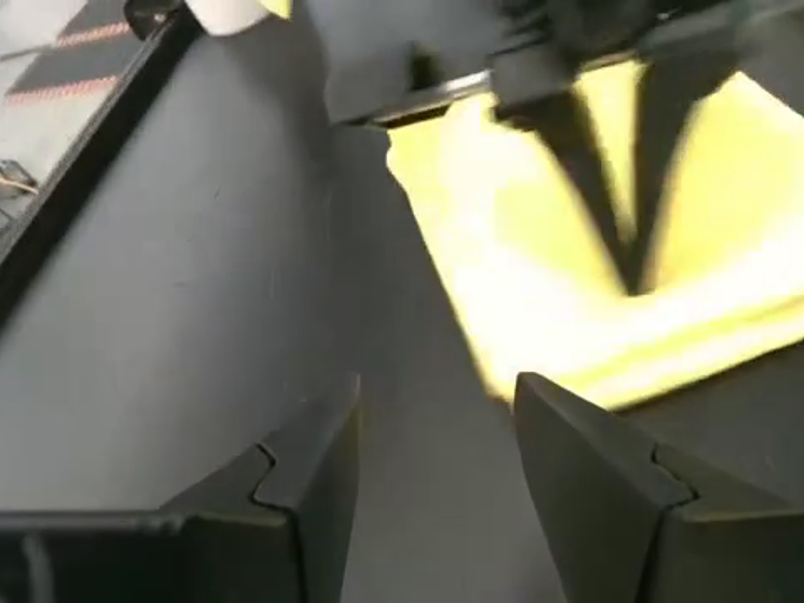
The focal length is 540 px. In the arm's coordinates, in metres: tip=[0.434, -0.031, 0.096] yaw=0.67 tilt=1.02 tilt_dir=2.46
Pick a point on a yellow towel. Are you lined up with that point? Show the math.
Yellow towel: pixel (791, 245)
Going straight down, the gripper lands at: (518, 524)
Offset right in the picture ≈ 0.113 m
Offset up in the picture ≈ 0.085 m
Picture right, in the arm's axes = (cos(yaw), sin(yaw)) = (cos(0.67), sin(0.67)) = (0.784, 0.621)
Picture up, in the arm's axes = (-sin(yaw), cos(yaw)) = (-0.621, 0.784)
Move = offset right · picture right + offset up · picture up = 0.113 · (0.784, 0.621) + 0.085 · (-0.621, 0.784) = (0.036, 0.137) m
Target = tip + move = (0.434, -0.031) + (0.036, 0.137) = (0.470, 0.106) m
Distance to move = √(0.036² + 0.137²) = 0.142 m
Lined up (within 0.02 m)? 0.142 ≥ 0.02, so no
